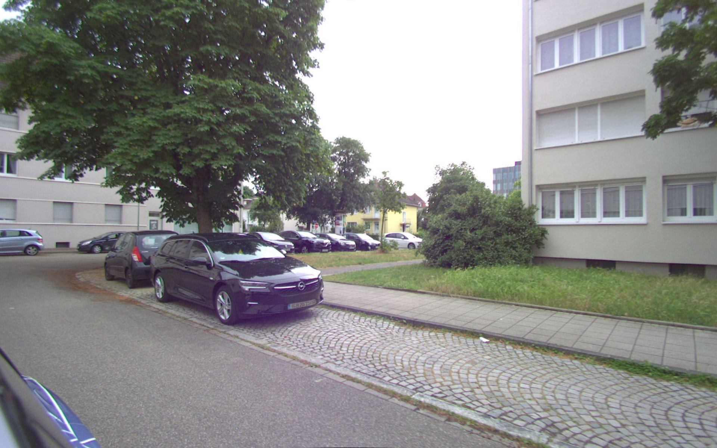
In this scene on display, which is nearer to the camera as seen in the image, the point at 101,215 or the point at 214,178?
the point at 214,178

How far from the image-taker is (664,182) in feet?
37.7

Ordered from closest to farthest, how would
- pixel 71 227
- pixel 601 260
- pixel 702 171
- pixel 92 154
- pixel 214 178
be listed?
pixel 702 171, pixel 601 260, pixel 92 154, pixel 214 178, pixel 71 227

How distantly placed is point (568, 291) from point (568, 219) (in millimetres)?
7557

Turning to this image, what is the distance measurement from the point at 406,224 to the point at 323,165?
50023 mm

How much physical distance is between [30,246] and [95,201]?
6513mm

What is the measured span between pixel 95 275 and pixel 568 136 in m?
17.4

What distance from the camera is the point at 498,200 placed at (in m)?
12.8

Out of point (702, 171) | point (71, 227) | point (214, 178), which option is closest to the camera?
point (702, 171)

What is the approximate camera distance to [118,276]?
37.5ft

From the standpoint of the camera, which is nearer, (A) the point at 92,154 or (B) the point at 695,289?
(B) the point at 695,289

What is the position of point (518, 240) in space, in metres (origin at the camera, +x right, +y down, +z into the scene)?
(5.65, 0.60, 12.75)

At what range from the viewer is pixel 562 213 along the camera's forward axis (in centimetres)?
1371

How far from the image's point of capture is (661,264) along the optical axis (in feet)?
38.1

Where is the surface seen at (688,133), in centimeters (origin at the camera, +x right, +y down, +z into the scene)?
(1001, -257, 1110)

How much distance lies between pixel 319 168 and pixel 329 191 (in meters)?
25.9

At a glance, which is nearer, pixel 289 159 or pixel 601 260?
pixel 601 260

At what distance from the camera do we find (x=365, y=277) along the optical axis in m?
10.7

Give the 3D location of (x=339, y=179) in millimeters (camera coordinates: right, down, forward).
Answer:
(-1708, -5291, 46424)

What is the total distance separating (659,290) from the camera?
7.02 m

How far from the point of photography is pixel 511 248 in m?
12.5

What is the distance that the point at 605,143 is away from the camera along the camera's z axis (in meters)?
12.5

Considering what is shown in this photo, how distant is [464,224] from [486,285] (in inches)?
249
